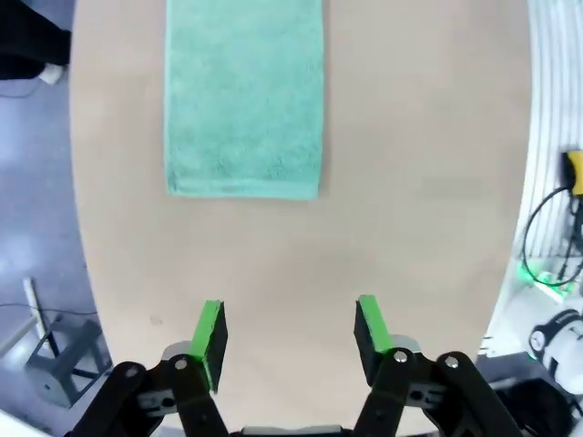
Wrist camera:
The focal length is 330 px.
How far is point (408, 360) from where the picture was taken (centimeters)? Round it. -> 10 cm.
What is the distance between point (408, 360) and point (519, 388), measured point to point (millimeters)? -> 1900 mm.
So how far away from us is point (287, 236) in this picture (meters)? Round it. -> 0.39 m.
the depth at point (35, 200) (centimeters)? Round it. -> 131 cm.
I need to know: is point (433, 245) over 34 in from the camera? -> No.
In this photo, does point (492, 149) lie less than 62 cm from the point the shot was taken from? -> Yes.
